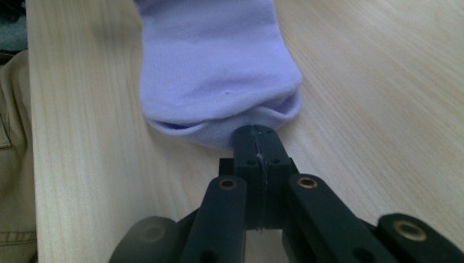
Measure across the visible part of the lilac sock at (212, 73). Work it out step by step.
Real span: about 7.6 cm
Endpoints: (141, 73), (299, 73)
Span in pixels = 299 - 141 = 158 px
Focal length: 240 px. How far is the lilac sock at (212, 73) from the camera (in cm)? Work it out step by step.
Depth = focal length * real span / span in pixels = 240 * 7.6 / 158 = 11.5 cm
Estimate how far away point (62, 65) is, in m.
0.158
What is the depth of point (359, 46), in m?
0.139
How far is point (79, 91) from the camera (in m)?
0.146
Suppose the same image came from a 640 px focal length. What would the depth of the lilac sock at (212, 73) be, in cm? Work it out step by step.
Depth = focal length * real span / span in pixels = 640 * 7.6 / 158 = 30.8 cm
